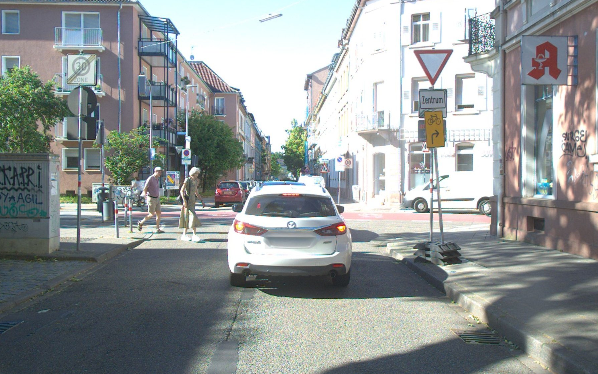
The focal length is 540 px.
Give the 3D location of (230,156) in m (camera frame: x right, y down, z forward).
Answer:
(-5.68, -2.40, 44.60)

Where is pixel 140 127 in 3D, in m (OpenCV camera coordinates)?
(-10.58, -3.78, 35.97)

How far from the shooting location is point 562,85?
32.7 feet

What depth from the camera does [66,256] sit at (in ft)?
33.8

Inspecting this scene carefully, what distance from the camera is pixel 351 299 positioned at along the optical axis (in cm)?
704

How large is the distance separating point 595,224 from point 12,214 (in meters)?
10.6

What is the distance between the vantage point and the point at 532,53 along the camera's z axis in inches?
372

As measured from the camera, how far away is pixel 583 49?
30.6 ft

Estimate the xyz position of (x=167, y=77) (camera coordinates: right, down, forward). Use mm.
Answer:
(-10990, -8724, 45047)

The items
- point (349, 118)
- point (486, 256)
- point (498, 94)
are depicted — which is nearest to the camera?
point (486, 256)

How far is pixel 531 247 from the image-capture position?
10336mm

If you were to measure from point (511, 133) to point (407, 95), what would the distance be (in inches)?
752

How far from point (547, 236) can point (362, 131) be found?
2181 centimetres

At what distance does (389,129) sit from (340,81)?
19.1 m

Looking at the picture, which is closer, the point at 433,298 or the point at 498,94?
the point at 433,298

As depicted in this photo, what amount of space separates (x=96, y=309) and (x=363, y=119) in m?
29.9

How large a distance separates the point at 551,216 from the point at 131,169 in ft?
86.6

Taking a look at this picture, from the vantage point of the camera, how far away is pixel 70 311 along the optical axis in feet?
21.7

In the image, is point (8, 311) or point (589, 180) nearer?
point (8, 311)

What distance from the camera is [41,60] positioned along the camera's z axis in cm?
3461

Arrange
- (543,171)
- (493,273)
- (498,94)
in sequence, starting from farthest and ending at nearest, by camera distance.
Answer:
(498,94) → (543,171) → (493,273)

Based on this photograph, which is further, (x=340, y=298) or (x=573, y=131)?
(x=573, y=131)

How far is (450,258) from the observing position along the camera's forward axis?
31.0ft
